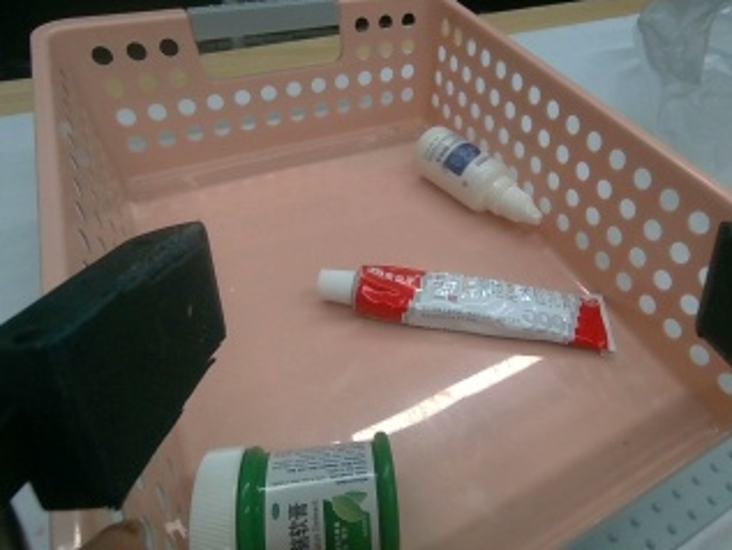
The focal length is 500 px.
The pink perforated basket at pixel <536, 428> and the small white bottle at pixel <462, 169> differ in depth, and the closer of them is the pink perforated basket.
Taking its longest dimension, the small white bottle at pixel <462, 169> measures about 8.2 centimetres.
To fit around the small white bottle at pixel <462, 169>, the fingers should spread 2.8 centimetres.
From the lens, the red-and-white tube at pixel <396, 294> is about 22.0 centimetres away.
The true length of the red-and-white tube at pixel <396, 294>, not its pixel size, is 13.2 centimetres.
The width across the red-and-white tube at pixel <396, 294> works out to 2.4 centimetres.
